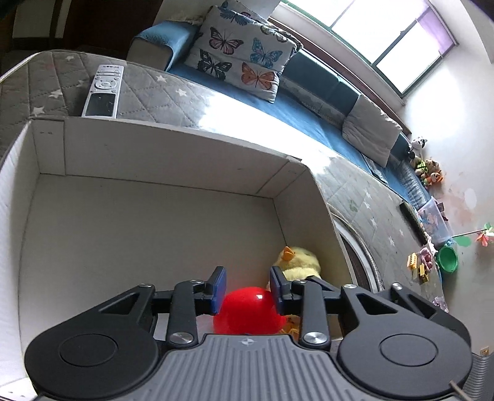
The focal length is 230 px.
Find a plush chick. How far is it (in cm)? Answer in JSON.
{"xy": [299, 263], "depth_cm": 18.9}
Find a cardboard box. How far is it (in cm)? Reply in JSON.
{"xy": [107, 208], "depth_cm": 17.2}
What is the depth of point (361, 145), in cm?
172.8
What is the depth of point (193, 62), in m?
1.06
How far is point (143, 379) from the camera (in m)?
0.04
